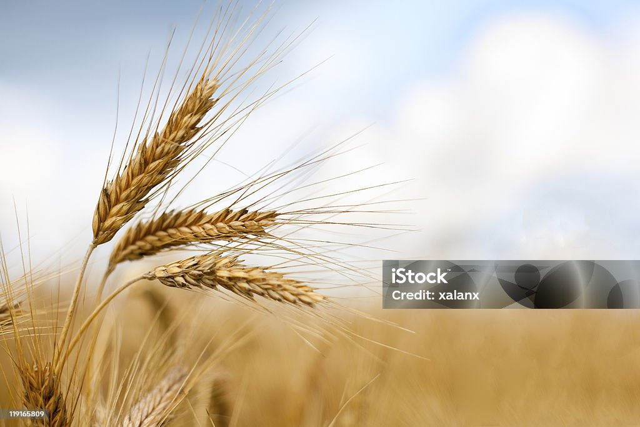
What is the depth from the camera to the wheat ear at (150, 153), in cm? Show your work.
Opposite edges: (219, 84), (93, 235)
Actual span parallel to the image plane ≈ 8.0 cm
Span in the image = √((219 - 93)² + (235 - 84)²) = 197 px
Focal length ≈ 1610 px
Distance from the camera = focal length · actual span / span in the image = 1610 · 8.0 / 197 = 65.4 cm
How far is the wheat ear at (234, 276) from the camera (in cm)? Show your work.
Opposite edges: (148, 272), (326, 299)
Actual span parallel to the image plane ≈ 7.2 cm
Span in the image = √((326 - 148)² + (299 - 272)²) = 180 px
Distance from the camera = focal length · actual span / span in the image = 1610 · 7.2 / 180 = 64.4 cm
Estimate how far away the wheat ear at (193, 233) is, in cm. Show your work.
Opposite edges: (109, 256), (279, 213)
Actual span parallel to the image plane ≈ 7.2 cm
Span in the image = √((279 - 109)² + (256 - 213)²) = 175 px
Distance from the camera = focal length · actual span / span in the image = 1610 · 7.2 / 175 = 66.2 cm
